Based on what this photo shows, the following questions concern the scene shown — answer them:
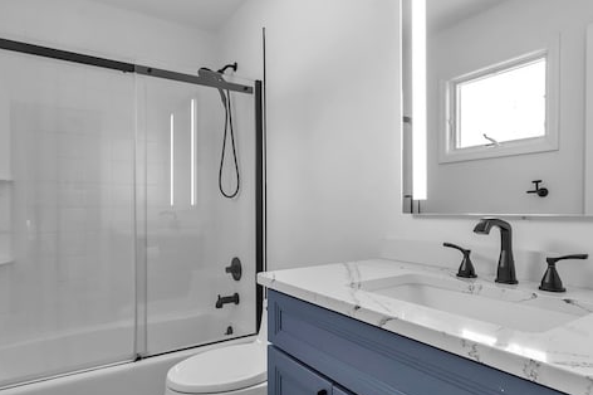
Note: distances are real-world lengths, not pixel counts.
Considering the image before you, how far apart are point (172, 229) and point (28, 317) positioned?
37.6 inches

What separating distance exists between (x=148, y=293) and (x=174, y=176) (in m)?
0.77

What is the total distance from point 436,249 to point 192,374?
3.40 feet

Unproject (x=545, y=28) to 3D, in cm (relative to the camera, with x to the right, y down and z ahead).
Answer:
(71, -48, 112)

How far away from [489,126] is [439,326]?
0.84 m

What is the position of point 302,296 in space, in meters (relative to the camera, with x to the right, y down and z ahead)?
(0.01, 0.26, 0.97)

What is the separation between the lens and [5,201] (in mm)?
1996

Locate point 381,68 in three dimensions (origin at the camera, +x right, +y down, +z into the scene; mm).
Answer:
(349, -533, 1596)

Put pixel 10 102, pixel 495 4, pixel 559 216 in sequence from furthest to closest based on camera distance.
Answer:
pixel 10 102
pixel 495 4
pixel 559 216

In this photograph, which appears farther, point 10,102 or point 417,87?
point 10,102

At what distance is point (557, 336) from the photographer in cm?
62

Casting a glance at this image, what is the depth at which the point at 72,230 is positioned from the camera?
7.28 feet

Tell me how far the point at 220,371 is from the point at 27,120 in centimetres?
184

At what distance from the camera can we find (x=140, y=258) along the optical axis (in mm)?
2241

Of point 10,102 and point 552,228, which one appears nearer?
point 552,228

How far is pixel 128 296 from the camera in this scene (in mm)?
2289

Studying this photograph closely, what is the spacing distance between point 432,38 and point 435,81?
0.16 metres

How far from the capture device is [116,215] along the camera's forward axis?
2.35 metres

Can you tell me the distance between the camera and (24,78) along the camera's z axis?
6.71 ft

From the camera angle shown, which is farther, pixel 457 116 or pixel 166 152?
pixel 166 152

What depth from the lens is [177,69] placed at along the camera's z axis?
7.58 ft

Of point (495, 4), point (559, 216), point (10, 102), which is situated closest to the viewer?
point (559, 216)

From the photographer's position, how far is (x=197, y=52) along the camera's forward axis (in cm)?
301
